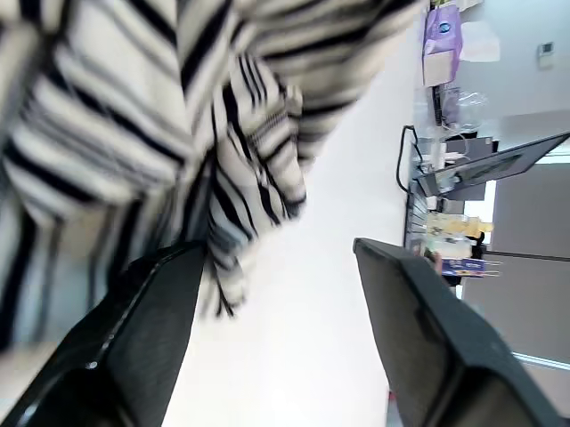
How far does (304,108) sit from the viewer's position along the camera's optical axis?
9.8cm

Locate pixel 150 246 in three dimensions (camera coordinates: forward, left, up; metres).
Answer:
(0.084, 0.041, -0.006)

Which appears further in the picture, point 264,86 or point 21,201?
point 264,86

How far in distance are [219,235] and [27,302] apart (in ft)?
0.175

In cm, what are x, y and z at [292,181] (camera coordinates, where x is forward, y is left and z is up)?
(10.4, -0.3, 1.9)

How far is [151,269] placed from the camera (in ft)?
0.221

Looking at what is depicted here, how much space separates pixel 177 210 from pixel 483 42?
30.39 inches

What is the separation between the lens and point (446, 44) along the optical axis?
0.546m

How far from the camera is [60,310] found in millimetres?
67

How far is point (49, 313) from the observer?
0.065 meters

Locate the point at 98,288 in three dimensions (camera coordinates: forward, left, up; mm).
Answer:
(73, 50, -16)

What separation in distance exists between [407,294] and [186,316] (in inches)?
2.51

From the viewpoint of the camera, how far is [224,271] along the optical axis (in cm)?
10.4

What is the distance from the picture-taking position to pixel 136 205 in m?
0.076

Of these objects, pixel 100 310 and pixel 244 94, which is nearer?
pixel 100 310

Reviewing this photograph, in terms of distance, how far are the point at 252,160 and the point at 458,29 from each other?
688 mm

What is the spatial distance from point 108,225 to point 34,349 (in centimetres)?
3.3

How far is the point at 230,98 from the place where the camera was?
3.24 inches

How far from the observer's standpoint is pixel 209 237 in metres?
0.099

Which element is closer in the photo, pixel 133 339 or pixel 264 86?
pixel 133 339

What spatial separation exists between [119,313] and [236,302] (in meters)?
0.061
